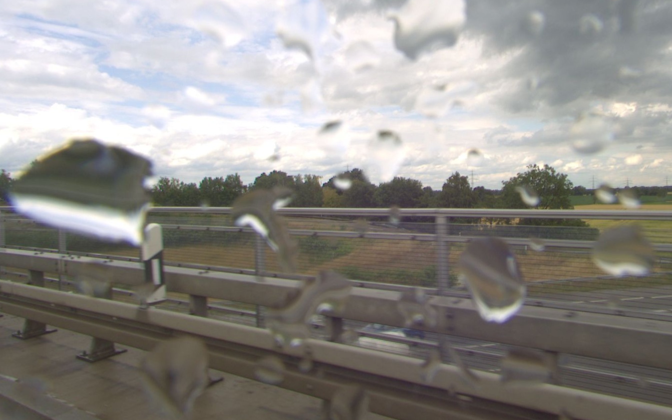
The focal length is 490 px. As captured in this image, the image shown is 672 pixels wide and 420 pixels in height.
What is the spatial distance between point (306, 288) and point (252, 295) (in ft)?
16.7

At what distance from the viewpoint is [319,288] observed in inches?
1878

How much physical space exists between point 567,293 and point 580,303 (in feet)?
14.9

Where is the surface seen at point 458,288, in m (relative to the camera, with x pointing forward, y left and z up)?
(43.75, -11.15, -6.87)

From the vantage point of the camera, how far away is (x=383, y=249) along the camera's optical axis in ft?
255

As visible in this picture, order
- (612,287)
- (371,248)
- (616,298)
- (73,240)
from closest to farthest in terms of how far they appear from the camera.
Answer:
1. (73,240)
2. (616,298)
3. (612,287)
4. (371,248)

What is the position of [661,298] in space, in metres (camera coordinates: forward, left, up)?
(37.08, -26.29, -6.94)

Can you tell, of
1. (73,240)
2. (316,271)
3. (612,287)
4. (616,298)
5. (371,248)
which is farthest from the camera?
(371,248)

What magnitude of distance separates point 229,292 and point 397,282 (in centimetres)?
1545

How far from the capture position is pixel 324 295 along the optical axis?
4238 centimetres

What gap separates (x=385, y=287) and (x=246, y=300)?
12376mm

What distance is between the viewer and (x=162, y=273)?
3.78 m

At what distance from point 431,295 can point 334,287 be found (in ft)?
28.5

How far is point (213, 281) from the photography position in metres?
53.4

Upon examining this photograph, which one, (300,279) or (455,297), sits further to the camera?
(300,279)

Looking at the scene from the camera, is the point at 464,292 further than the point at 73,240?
Yes

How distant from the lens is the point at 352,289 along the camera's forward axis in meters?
44.3

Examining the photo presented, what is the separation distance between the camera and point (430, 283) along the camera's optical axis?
4433 centimetres

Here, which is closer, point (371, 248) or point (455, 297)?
point (455, 297)

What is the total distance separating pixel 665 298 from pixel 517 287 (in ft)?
40.9

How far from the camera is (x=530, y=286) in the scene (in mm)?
45566

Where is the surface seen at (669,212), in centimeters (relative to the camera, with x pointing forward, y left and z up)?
(264, -193, -2)

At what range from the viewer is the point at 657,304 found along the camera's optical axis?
116 ft
